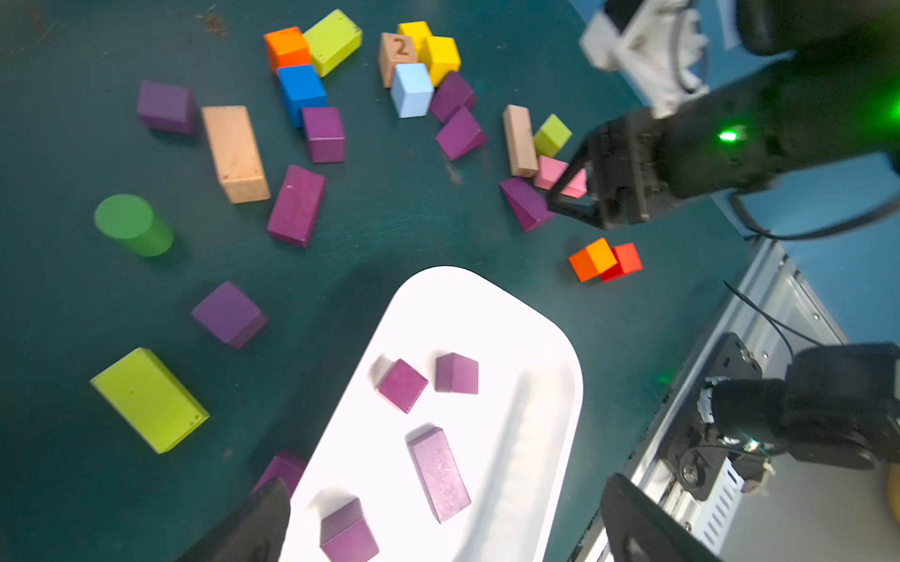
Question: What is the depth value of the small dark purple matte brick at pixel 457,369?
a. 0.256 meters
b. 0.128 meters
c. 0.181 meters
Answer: a. 0.256 meters

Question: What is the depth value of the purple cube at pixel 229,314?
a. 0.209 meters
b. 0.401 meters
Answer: a. 0.209 meters

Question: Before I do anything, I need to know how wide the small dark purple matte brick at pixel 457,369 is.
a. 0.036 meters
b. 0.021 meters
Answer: a. 0.036 meters

